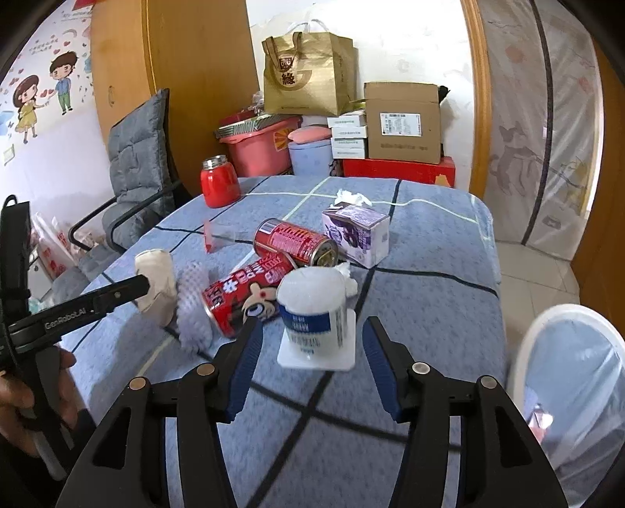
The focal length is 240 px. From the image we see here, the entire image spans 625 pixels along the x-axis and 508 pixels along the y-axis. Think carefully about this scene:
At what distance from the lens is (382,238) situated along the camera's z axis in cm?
24.8

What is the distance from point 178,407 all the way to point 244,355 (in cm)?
3.6

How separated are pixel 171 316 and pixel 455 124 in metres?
0.97

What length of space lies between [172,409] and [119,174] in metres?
0.90

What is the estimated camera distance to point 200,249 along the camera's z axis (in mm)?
339

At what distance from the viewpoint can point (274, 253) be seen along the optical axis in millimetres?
220

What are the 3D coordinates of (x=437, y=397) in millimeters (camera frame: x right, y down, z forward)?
(39, 41, 58)

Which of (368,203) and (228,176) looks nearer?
(368,203)

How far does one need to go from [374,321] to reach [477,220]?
0.33 m

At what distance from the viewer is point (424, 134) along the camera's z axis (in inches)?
24.16

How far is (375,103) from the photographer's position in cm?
61.4

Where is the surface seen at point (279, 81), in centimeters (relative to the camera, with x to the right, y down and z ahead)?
(-10.3, -61.0, 63.5)

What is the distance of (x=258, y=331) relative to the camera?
0.11 m

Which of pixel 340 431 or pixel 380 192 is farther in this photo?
pixel 380 192

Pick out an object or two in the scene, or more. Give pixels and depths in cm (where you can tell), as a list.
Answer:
- white bin (566, 391)
- upturned white yogurt cup (315, 309): 14.6 cm
- brown paper bag (309, 74): 59.3 cm
- purple milk carton (356, 235): 24.7 cm

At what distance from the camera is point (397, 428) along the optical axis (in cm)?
12.2

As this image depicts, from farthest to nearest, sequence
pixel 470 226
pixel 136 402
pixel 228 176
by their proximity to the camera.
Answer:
pixel 228 176, pixel 470 226, pixel 136 402

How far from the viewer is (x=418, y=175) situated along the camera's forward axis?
69.5 cm
